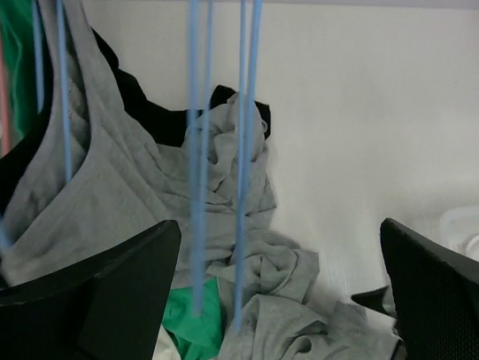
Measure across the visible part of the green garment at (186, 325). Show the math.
True span ≈ 6.7 cm
Endpoints: (167, 329), (221, 318)
Span in the image = sqrt((221 - 167)^2 + (329 - 318)^2) = 55 px
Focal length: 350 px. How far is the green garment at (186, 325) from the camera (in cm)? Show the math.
Depth = focal length * true span / span in the image = 350 * 6.7 / 55 = 42.6 cm
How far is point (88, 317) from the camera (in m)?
0.080
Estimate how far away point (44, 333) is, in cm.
6.6
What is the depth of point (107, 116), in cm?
31.5
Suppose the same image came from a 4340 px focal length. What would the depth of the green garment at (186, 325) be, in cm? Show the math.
Depth = focal length * true span / span in the image = 4340 * 6.7 / 55 = 528.7 cm
